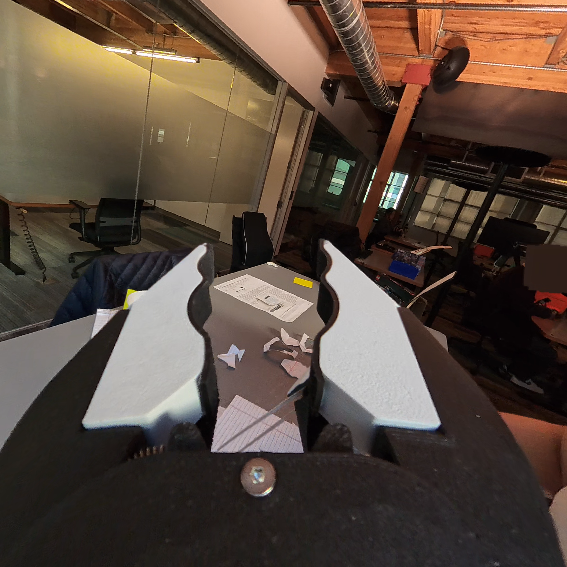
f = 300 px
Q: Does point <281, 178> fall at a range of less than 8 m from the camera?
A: yep
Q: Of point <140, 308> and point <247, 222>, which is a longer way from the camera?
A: point <247, 222>
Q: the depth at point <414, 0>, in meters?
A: around 3.07 m
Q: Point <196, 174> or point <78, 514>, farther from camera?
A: point <196, 174>
